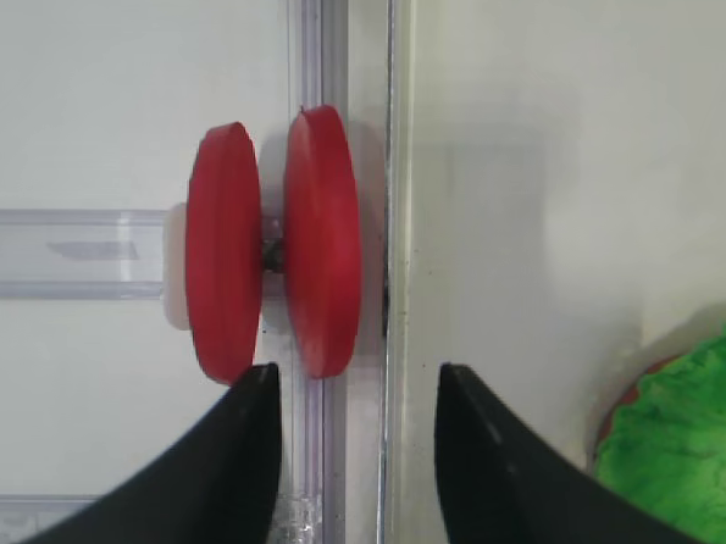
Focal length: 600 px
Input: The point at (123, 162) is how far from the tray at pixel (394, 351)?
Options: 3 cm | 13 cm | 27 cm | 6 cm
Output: 13 cm
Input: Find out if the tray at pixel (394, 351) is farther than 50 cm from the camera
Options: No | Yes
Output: No
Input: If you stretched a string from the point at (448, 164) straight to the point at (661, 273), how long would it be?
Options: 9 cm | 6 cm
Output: 9 cm
